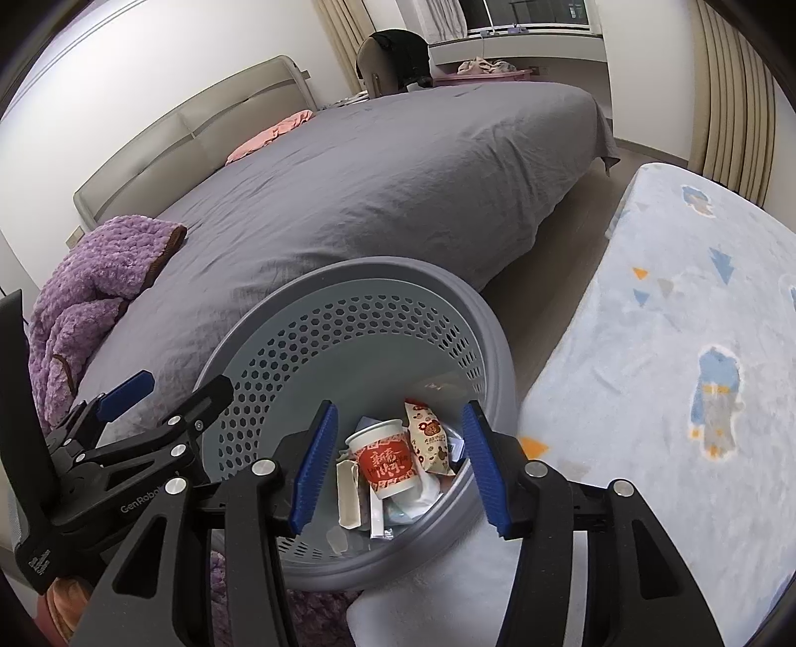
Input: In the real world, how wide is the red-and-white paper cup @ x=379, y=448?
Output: That'd be about 6.3 centimeters.
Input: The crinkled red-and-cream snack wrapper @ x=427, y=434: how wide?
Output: The crinkled red-and-cream snack wrapper @ x=427, y=434: about 4.3 centimeters.
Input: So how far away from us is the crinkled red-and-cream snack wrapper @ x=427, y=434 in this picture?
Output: It's 35.1 centimeters away.
